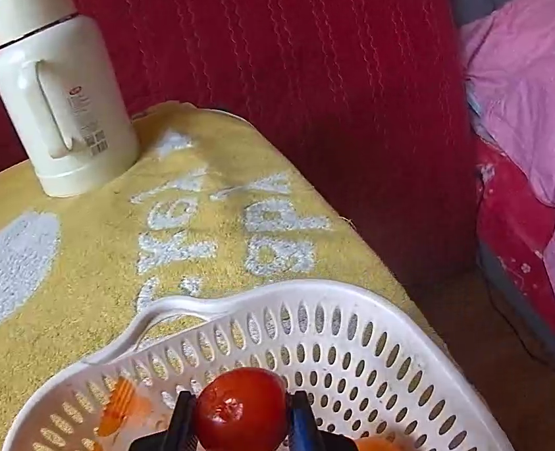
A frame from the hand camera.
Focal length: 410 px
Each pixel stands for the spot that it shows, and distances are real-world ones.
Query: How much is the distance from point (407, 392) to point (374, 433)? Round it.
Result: Roughly 3 centimeters
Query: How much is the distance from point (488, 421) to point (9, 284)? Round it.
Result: Roughly 36 centimeters
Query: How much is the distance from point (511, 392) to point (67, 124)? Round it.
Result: Roughly 108 centimeters
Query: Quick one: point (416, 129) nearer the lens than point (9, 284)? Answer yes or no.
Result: No
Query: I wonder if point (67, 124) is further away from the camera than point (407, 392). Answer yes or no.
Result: Yes
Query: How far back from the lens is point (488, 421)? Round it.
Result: Roughly 11 centimeters
